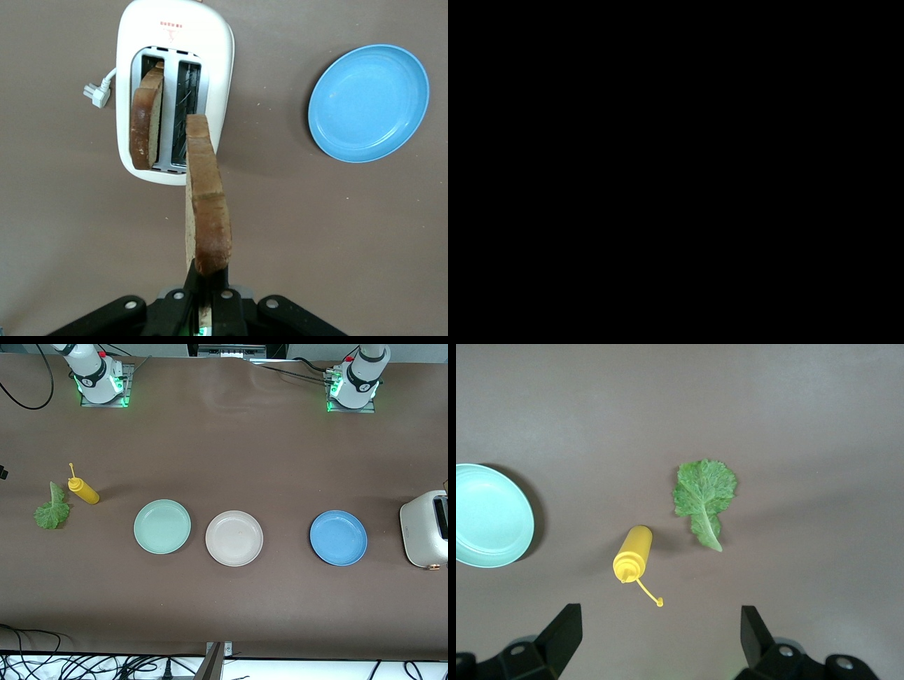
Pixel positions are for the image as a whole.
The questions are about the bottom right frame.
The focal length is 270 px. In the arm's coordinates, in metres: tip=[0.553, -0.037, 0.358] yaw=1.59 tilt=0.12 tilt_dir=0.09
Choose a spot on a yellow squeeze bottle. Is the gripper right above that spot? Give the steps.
Yellow squeeze bottle: pixel (631, 555)
Spot straight below the gripper: (672, 499)
Error right in the image ≈ -0.059 m
Error up in the image ≈ -0.056 m
Image right, in the arm's axes = (cos(yaw), sin(yaw)) = (cos(1.59), sin(1.59)) = (-0.019, 1.000)
Image up, in the arm's axes = (-sin(yaw), cos(yaw)) = (-1.000, -0.019)
Move = error right · image right + error up · image up = -0.059 · (-0.019, 1.000) + (-0.056) · (-1.000, -0.019) = (0.057, -0.058) m
Goal = tip + move = (0.553, -0.037) + (0.057, -0.058) = (0.610, -0.095) m
Distance to move = √(0.057² + (-0.058)²) = 0.081 m
Lined up (within 0.02 m)? 0.081 ≥ 0.02, so no
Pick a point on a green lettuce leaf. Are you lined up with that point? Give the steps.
Green lettuce leaf: pixel (704, 494)
Spot straight below the gripper: (672, 499)
Error right in the image ≈ 0.057 m
Error up in the image ≈ 0.012 m
Image right, in the arm's axes = (cos(yaw), sin(yaw)) = (cos(1.59), sin(1.59)) = (-0.019, 1.000)
Image up, in the arm's axes = (-sin(yaw), cos(yaw)) = (-1.000, -0.019)
Move = error right · image right + error up · image up = 0.057 · (-0.019, 1.000) + 0.012 · (-1.000, -0.019) = (-0.013, 0.057) m
Goal = tip + move = (0.553, -0.037) + (-0.013, 0.057) = (0.540, 0.020) m
Distance to move = √((-0.013)² + 0.057²) = 0.058 m
Lined up (within 0.02 m)? 0.058 ≥ 0.02, so no
